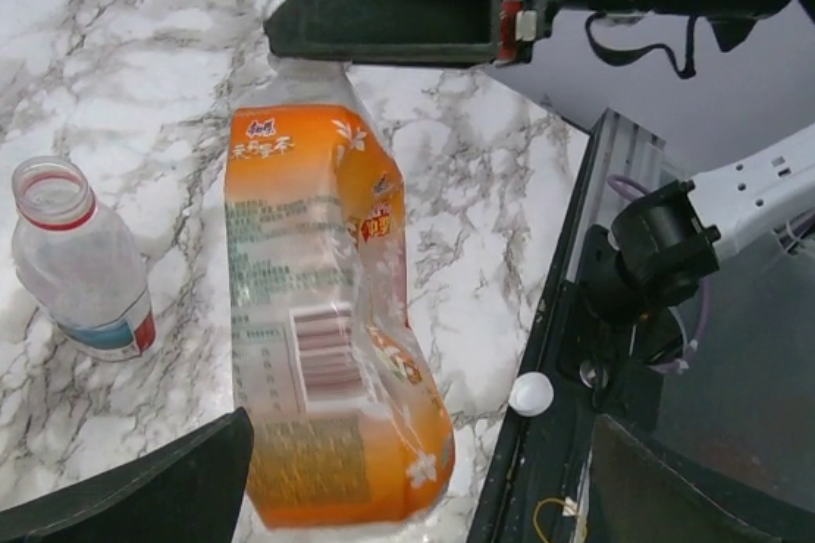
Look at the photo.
The tall bottle @ (81, 266) width, in m? A rough figure will do.
=> 0.06 metres
